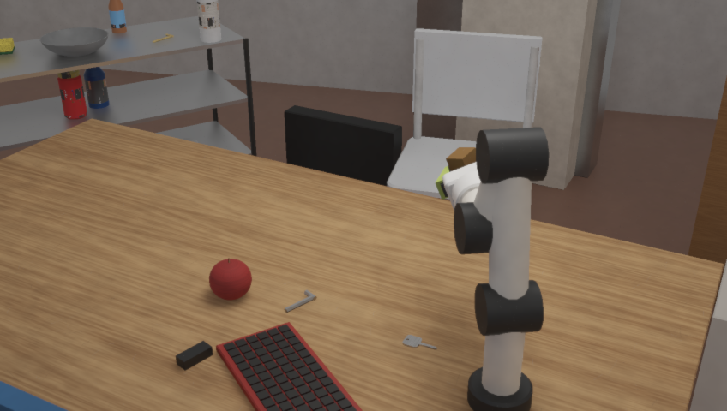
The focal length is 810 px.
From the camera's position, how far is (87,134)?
2.104 meters

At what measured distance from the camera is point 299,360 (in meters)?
1.256

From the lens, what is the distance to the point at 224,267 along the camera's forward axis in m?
1.402

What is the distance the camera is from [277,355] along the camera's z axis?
126.7 cm

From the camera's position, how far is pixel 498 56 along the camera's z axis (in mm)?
2681

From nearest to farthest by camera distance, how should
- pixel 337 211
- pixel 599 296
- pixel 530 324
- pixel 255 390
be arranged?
pixel 530 324 → pixel 255 390 → pixel 599 296 → pixel 337 211

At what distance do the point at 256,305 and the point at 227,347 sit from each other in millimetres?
144

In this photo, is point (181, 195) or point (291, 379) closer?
point (291, 379)

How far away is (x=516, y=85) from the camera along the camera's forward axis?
271.1cm

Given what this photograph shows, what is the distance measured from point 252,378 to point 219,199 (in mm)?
634

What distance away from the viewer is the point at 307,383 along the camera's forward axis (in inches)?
47.70

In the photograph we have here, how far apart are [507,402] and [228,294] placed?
521 mm

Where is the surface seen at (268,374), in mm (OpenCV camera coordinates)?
(-144, 257, 1227)

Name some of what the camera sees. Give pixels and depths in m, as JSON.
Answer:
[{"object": "block", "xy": [194, 355], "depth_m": 1.268}, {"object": "hex key", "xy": [302, 301], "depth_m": 1.414}]

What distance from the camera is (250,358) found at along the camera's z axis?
1262 millimetres

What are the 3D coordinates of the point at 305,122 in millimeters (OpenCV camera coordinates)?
(-209, -302, 2927)

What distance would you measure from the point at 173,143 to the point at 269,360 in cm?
94.7

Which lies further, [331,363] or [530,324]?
[331,363]
